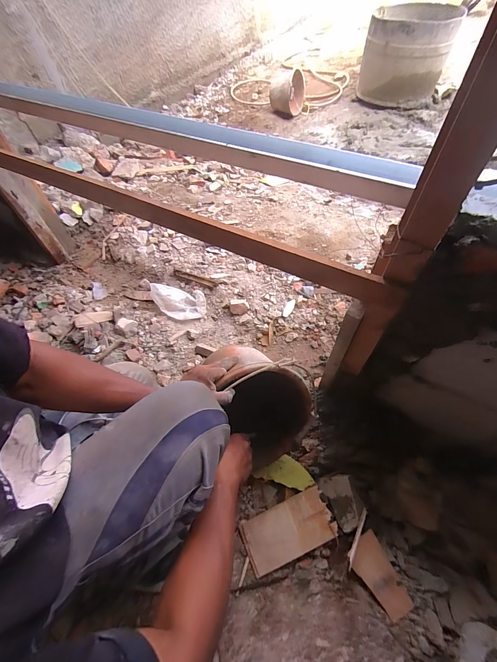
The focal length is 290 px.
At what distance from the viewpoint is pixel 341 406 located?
0.775 m

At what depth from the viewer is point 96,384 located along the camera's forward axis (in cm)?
45.0

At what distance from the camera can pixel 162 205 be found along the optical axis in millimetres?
578

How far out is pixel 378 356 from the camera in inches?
26.19

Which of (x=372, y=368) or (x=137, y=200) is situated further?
(x=372, y=368)

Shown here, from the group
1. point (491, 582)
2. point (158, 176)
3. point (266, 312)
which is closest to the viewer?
point (491, 582)

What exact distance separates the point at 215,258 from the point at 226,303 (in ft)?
0.833

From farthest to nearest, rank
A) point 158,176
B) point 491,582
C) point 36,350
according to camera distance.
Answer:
point 158,176 > point 491,582 > point 36,350

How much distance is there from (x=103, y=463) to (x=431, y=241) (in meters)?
0.498

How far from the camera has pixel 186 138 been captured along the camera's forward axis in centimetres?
58.1

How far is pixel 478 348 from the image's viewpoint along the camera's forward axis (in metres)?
0.478

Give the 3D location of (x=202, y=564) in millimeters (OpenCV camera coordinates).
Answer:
(-59, 297, 370)

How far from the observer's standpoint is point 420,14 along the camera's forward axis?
1690mm

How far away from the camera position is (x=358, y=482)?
669mm

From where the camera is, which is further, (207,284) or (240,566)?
(207,284)

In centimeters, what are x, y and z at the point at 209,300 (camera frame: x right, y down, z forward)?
(-13.9, -11.0, 104.5)

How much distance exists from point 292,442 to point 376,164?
0.570 metres

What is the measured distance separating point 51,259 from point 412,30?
2.356 m

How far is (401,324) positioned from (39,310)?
109.4cm

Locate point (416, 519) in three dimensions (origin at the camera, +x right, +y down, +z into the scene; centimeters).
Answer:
(34.2, 38.4, 59.2)

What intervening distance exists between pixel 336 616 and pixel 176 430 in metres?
0.550

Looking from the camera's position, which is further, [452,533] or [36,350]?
[452,533]

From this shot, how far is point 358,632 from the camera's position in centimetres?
55.0
